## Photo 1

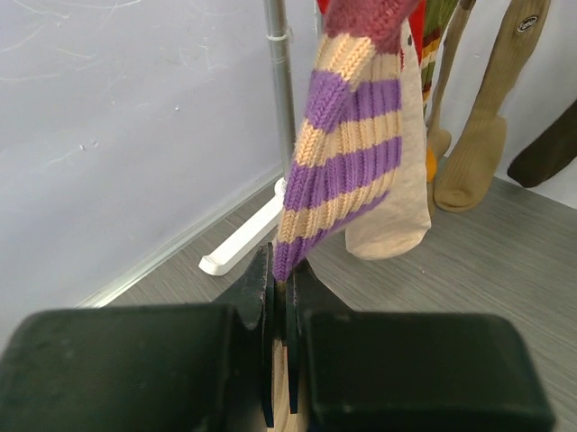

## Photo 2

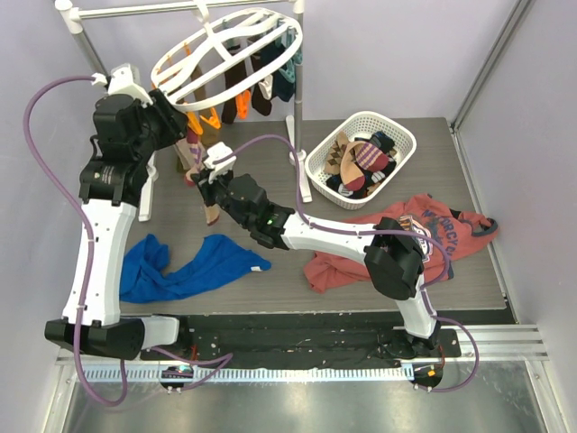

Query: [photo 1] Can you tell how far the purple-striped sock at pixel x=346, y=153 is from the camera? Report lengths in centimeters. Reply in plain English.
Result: The image puts the purple-striped sock at pixel x=346, y=153 at a depth of 10.1 cm.
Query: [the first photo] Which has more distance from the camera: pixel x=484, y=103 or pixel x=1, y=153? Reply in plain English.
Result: When pixel x=1, y=153 and pixel x=484, y=103 are compared by camera distance, the farther is pixel x=484, y=103.
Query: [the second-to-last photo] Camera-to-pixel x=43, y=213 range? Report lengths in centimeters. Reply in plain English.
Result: The camera is separated from pixel x=43, y=213 by 42.9 cm.
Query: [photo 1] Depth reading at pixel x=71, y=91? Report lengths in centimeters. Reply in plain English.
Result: The camera sees pixel x=71, y=91 at a depth of 38.7 cm.
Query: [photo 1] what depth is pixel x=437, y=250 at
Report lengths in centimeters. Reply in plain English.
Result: The camera sees pixel x=437, y=250 at a depth of 47.3 cm.
